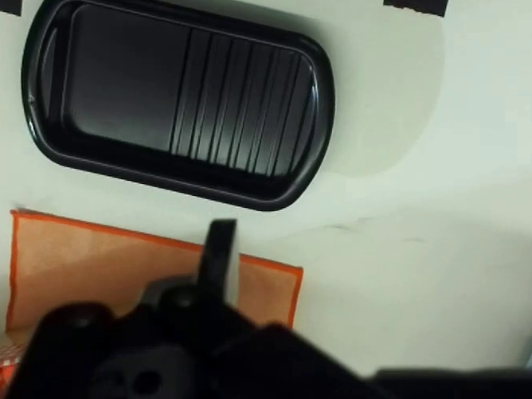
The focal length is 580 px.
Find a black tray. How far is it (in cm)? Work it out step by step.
Position in the image: (177, 93)
Edge pixels: (23, 63), (329, 133)
Apparent size = sqrt((329 - 23)^2 + (133 - 63)^2) = 314 px
True size: about 25.5 cm
Depth = focal length * true size / apparent size = 580 * 25.5 / 314 = 47.1 cm
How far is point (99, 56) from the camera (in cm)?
49.5
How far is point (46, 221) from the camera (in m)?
0.547
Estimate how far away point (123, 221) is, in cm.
54.4
